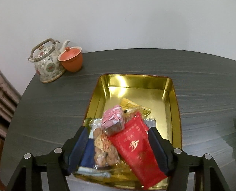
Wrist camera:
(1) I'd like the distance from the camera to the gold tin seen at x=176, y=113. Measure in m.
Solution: Roughly 0.202 m.
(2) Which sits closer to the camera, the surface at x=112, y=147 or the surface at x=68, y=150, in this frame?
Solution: The surface at x=68, y=150.
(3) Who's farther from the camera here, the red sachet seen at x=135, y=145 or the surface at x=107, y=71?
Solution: The surface at x=107, y=71 is more distant.
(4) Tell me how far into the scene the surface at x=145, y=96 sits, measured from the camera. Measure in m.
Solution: Approximately 0.275 m.
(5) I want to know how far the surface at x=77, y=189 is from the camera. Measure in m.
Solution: Around 0.153 m.
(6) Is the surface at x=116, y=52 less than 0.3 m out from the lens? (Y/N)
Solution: N
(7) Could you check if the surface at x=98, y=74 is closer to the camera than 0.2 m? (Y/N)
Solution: N
